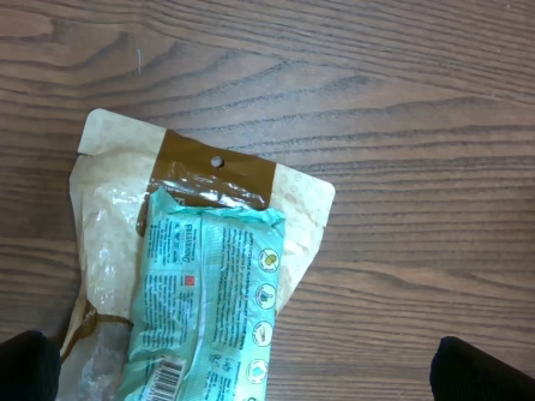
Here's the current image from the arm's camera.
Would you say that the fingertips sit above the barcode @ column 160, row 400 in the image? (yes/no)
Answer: Yes.
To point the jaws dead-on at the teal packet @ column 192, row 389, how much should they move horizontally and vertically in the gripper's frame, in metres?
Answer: It's 0.023 metres to the left and 0.093 metres down in the gripper's frame.
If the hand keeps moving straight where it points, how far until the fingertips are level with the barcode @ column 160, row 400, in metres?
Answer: 0.063 metres or so.
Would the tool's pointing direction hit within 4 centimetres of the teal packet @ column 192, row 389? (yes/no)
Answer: no
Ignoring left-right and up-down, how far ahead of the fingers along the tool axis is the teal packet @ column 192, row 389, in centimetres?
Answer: Looks like 6.8 centimetres.
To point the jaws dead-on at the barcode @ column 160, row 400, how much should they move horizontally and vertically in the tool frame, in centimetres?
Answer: The sideways and vertical offset from the gripper's axis to the barcode @ column 160, row 400 is 3.9 centimetres to the left and 9.5 centimetres down.
